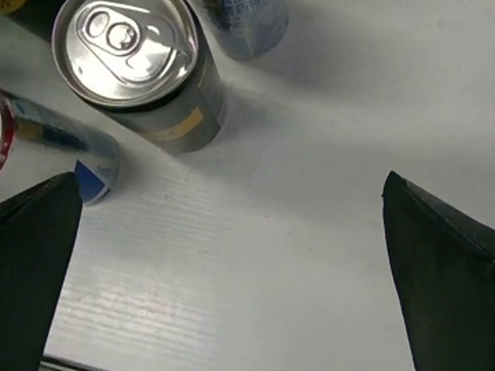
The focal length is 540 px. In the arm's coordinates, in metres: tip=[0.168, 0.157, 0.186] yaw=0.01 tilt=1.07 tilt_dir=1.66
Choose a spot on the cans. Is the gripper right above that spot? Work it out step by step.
Cans: at (128, 58)
Spot straight below the gripper: (288, 210)
Gap right in the picture ≈ -0.044 m
Gap up in the picture ≈ 0.051 m
Picture right, in the arm's axes = (cos(yaw), sin(yaw)) = (cos(0.01), sin(0.01)) = (1.000, 0.010)
Picture up, in the arm's axes = (-sin(yaw), cos(yaw)) = (-0.010, 1.000)
Move = gap right · picture right + gap up · picture up = -0.044 · (1.000, 0.010) + 0.051 · (-0.010, 1.000) = (-0.045, 0.051) m
New position = tip + move = (0.168, 0.157) + (-0.045, 0.051) = (0.123, 0.208) m
Distance to move = √((-0.045)² + 0.051²) = 0.068 m
Lined up (within 0.02 m)? 0.068 ≥ 0.02, so no
